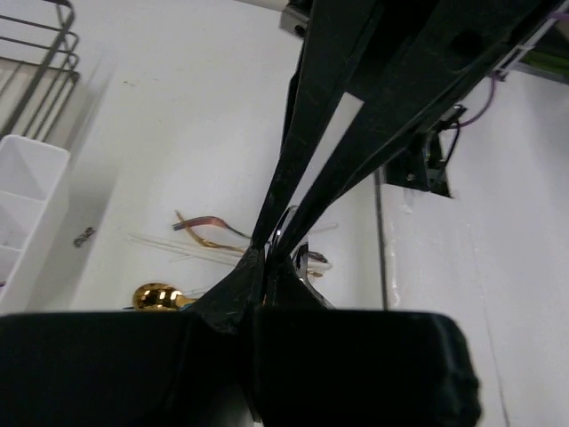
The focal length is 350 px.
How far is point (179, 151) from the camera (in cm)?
50.5
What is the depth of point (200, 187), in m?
0.485
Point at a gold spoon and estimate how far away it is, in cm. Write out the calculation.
Location: (153, 297)
Opposite edges: (132, 297), (187, 297)
Size in the image = 187 - 132 = 55 px
Actual size ≈ 5.9 cm
Distance = focal length * actual size / size in the image = 350 * 5.9 / 55 = 37.5 cm
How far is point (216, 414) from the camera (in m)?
0.061
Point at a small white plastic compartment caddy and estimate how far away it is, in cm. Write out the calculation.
Location: (34, 187)
Opposite edges: (34, 140), (34, 286)
Size in the image = 286 - 140 = 146 px
Actual size ≈ 14.3 cm
Distance = focal length * actual size / size in the image = 350 * 14.3 / 146 = 34.3 cm
